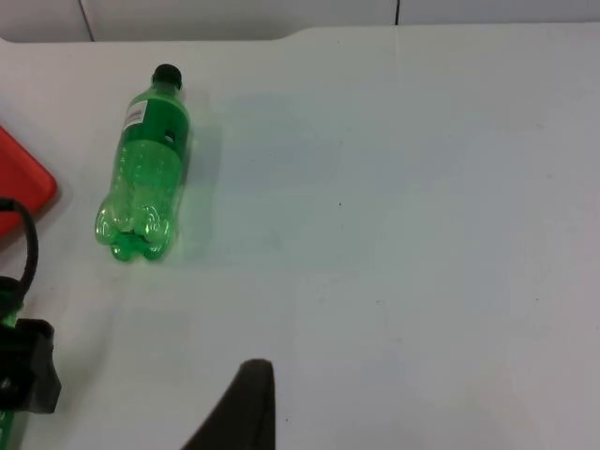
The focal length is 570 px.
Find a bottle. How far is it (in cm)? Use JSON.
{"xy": [138, 210], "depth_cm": 47.1}
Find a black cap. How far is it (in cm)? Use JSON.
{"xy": [167, 74], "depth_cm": 59.8}
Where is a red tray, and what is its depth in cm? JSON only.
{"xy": [25, 182], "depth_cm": 55.4}
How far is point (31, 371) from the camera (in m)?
0.333
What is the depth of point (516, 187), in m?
0.533
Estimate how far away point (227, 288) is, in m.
0.473
